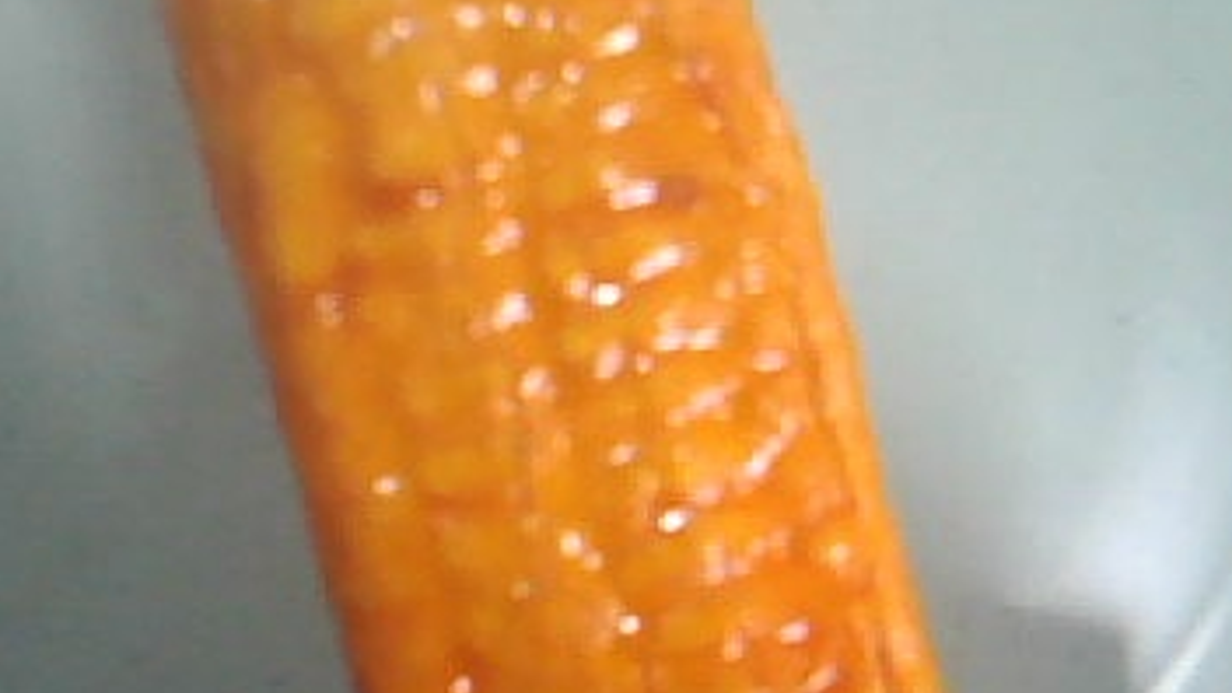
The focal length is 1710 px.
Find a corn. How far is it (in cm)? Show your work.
Pixel: (519, 204)
Edge pixels: (336, 604), (878, 461)
Size in the image = √((878 - 336)² + (604 - 461)²) = 561 px
True size ≈ 3.3 cm
Distance = focal length · true size / size in the image = 1710 · 3.3 / 561 = 10.1 cm
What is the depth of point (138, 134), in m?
0.128
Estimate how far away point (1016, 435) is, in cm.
13.9
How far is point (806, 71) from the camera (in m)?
0.136
